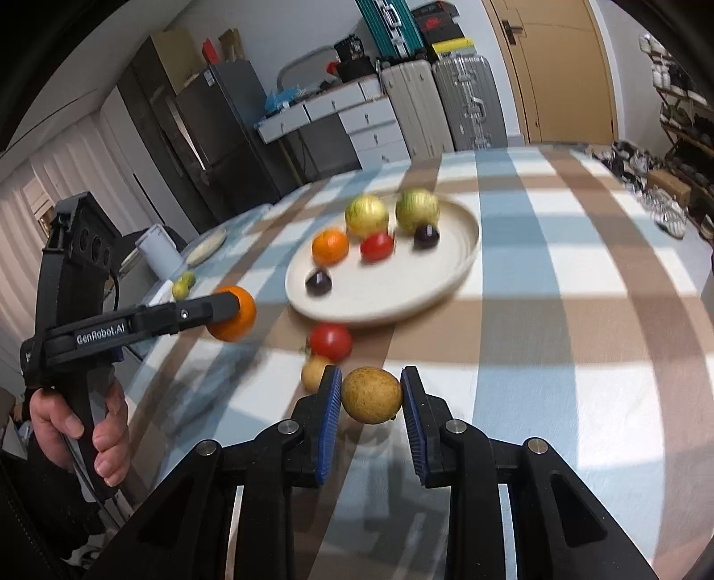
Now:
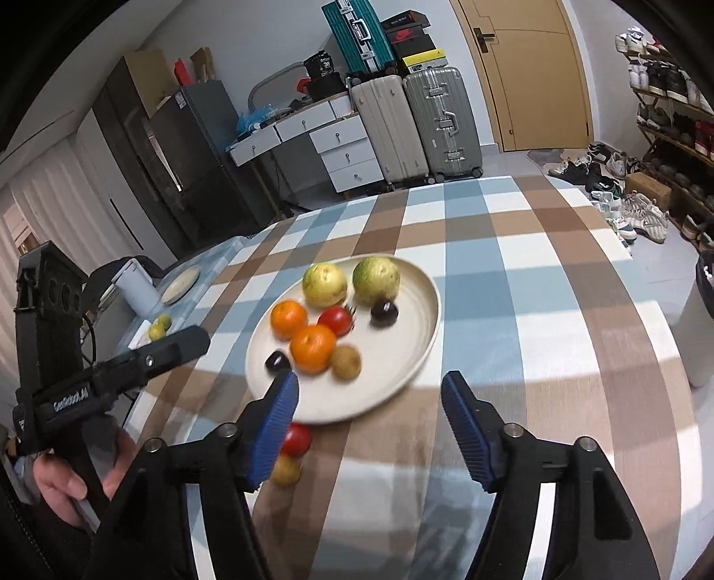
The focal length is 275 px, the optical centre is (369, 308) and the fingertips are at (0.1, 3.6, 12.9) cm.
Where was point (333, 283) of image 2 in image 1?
[377, 213]
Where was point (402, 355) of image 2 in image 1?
[444, 270]
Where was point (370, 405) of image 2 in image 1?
[413, 307]
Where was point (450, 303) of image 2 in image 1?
[487, 236]
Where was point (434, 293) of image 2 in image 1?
[474, 222]
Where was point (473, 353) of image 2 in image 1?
[511, 272]
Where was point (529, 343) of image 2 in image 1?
[562, 267]
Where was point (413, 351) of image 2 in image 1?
[454, 268]
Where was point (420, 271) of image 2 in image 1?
[459, 206]
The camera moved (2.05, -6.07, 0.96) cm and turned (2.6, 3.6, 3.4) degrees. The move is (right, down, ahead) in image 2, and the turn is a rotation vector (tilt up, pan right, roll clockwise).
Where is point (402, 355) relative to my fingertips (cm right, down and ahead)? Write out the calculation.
In image 1: (444, 270)
Lens distortion: small
Corrected for the turn = (444, 270) rotated by (-2.6, -3.6, -3.4) degrees = (423, 279)
Disparity in y = 279 - 355 = -76 px
Pixels from centre = 279 - 308 = -29 px
Depth = (focal length * move down - pixels from centre * move ahead) / disparity = (275 * (-6.07) - (-29) * 0.96) / (-76) = (-1669.25 - (-27.84)) / (-76) = -1641.41 / (-76) = 21.6 cm
Right of the camera = (x - centre x) * depth / focal length = (402 - 369) * 21.6 / 275 = 2.6 cm
Down from the camera = (y - centre y) * depth / focal length = (355 - 308) * 21.6 / 275 = 3.7 cm
Offset = (right, down, depth) - fingertips = (2.6, 3.7, 21.6) - (0.1, 3.6, 12.9) = (2.5, 0.1, 8.7) cm
Is that point where the fingertips would close? no
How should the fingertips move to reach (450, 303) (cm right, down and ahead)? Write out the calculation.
In image 1: (487, 236)
Lens distortion: too large to triangulate
Depth by eye ~ 23.9 cm
Right of the camera ~ 7.3 cm
Down from the camera ~ -0.5 cm
Offset = (right, down, depth) - fingertips = (7.3, -0.5, 23.9) - (0.1, 3.6, 12.9) = (7.2, -4.1, 11.0) cm
Is that point where the fingertips would close? no
